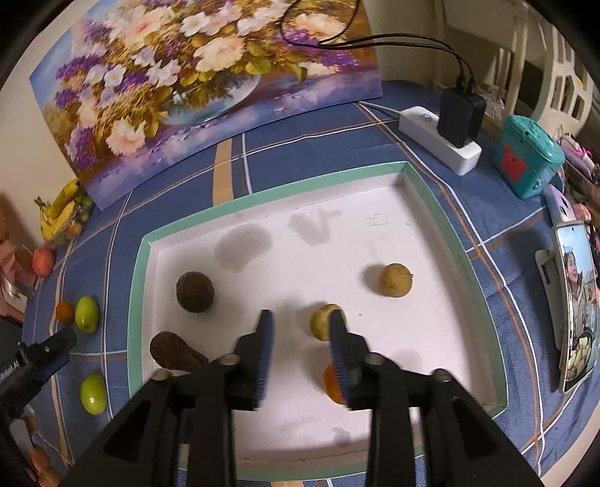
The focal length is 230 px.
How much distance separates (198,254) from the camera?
22.1 centimetres

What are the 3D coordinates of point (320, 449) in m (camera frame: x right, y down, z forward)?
(0.016, 0.139, 0.123)

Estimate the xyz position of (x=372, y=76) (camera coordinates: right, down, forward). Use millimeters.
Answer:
(122, -300, 279)

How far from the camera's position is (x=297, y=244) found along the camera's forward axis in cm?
20.4

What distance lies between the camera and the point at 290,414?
5.52 inches

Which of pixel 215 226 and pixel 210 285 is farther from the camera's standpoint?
pixel 215 226

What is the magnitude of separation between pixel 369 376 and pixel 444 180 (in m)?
0.23

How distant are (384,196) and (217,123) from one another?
275 millimetres

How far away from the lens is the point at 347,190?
0.21m

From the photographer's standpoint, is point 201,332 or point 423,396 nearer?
point 423,396

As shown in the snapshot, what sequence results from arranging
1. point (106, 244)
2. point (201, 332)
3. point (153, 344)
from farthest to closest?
point (106, 244)
point (201, 332)
point (153, 344)

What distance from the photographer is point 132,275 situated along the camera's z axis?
0.766ft

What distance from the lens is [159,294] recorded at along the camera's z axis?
210 mm

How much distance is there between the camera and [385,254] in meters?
0.18

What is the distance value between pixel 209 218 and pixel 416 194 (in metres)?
0.20

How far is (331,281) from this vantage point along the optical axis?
0.596 feet

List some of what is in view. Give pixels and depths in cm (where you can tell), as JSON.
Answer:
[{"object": "teal box", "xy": [527, 154]}, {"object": "charger", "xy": [446, 127], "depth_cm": 19.1}, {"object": "orange", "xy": [332, 382]}, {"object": "small yellowish fruit", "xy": [321, 320], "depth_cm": 14.8}, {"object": "flower painting", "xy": [206, 86], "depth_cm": 25.2}, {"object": "white tray", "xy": [141, 262], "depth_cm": 20.4}]

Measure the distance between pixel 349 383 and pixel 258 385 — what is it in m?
0.03
